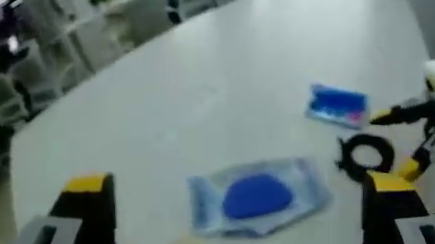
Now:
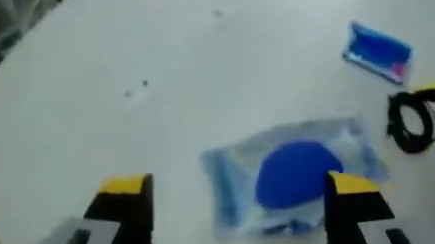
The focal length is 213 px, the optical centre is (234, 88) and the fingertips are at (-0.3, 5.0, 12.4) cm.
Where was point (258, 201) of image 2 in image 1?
[223, 213]
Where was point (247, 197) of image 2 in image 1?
[216, 210]
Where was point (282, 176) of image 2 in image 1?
[242, 197]
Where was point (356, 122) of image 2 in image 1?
[305, 161]
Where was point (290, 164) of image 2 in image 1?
[249, 189]
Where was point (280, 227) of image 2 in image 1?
[237, 232]
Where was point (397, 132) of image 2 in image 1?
[348, 166]
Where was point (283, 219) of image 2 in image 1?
[239, 227]
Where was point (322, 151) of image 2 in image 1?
[275, 181]
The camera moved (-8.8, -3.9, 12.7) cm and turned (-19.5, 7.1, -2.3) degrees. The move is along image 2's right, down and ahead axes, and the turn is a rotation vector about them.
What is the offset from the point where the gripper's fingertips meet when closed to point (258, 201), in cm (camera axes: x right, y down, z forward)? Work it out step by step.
In image 1: (223, 213)
Lens distortion: too large to triangulate
Depth ≈ 20.6 cm
Right of the camera ≈ 2.6 cm
Down from the camera ≈ 12.2 cm
Offset = (right, down, depth) - fingertips = (2.6, 12.2, 20.6) - (-0.3, 5.0, 12.4) = (2.9, 7.2, 8.2) cm
If I closed now, would that point be between the fingertips? no
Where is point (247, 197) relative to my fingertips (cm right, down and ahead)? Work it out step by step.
In image 1: (216, 210)
Lens distortion: too large to triangulate
Depth ≈ 21.0 cm
Right of the camera ≈ 1.4 cm
Down from the camera ≈ 11.9 cm
Offset = (right, down, depth) - fingertips = (1.4, 11.9, 21.0) - (-0.3, 5.0, 12.4) = (1.7, 6.9, 8.6) cm
If I closed now, would that point be between the fingertips? no
